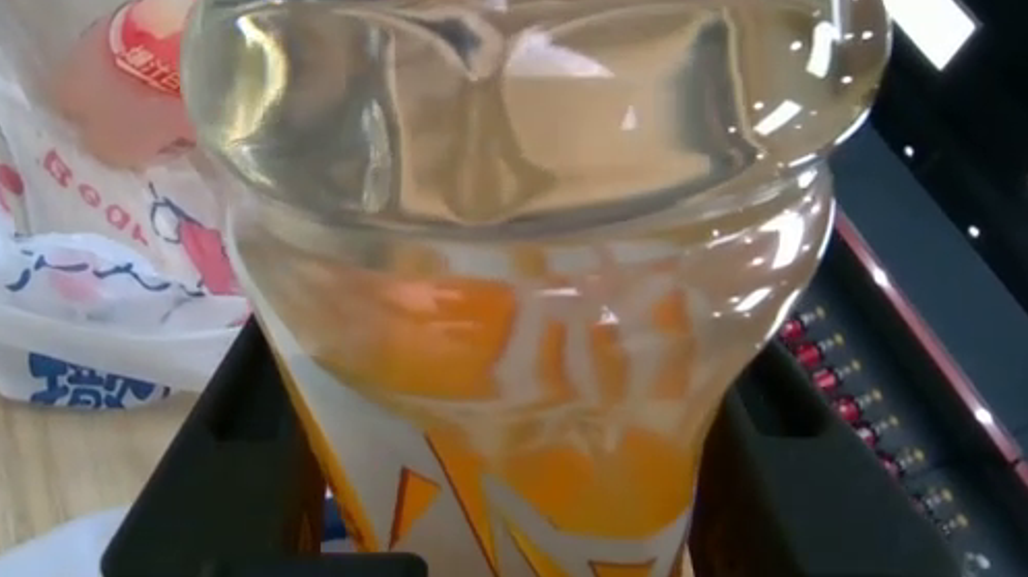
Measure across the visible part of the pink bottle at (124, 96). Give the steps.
Physical size ≈ 6.9 cm
Edge pixels: (122, 166), (128, 3)
Size in the image = √((128 - 122)² + (166 - 3)²) = 163 px
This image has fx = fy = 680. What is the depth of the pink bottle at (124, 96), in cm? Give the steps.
Depth = focal length · physical size / size in the image = 680 · 6.9 / 163 = 28.8 cm
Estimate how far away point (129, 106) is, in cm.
28.3
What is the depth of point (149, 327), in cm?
19.5
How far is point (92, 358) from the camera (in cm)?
19.3
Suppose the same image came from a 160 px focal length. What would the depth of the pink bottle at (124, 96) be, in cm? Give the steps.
Depth = focal length · physical size / size in the image = 160 · 6.9 / 163 = 6.8 cm
